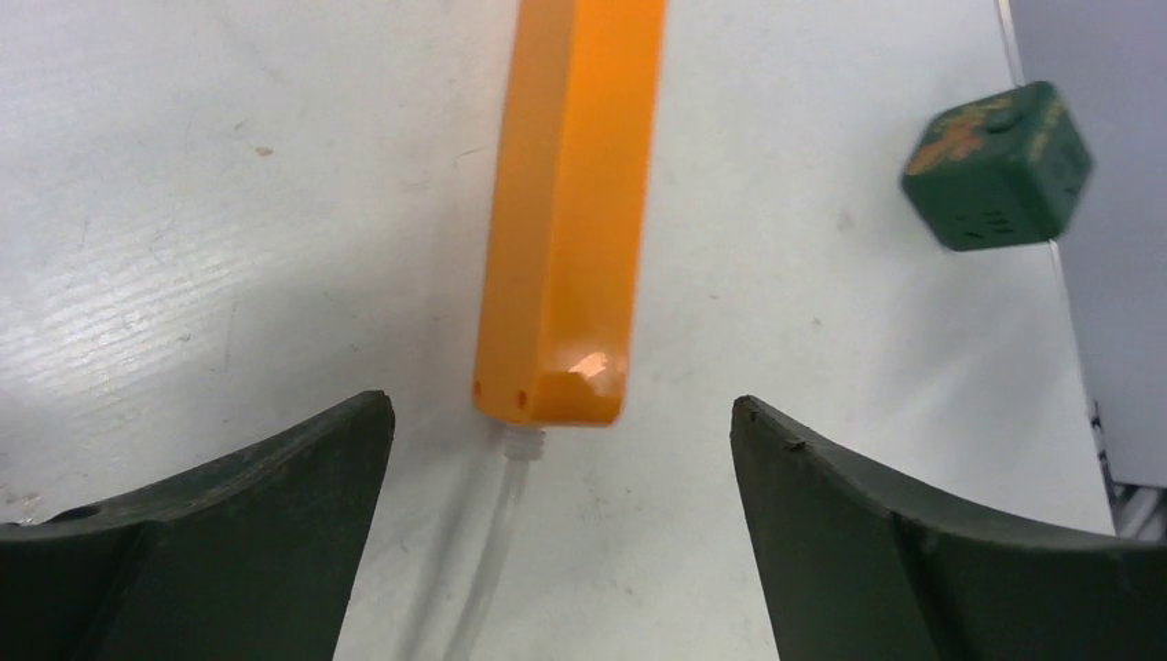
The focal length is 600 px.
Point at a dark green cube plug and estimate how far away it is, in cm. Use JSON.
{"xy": [994, 175], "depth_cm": 27.1}
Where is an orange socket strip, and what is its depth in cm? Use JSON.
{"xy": [581, 92], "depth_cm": 16.7}
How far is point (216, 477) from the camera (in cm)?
8.9
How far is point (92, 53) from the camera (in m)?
0.155
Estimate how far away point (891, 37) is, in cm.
30.4
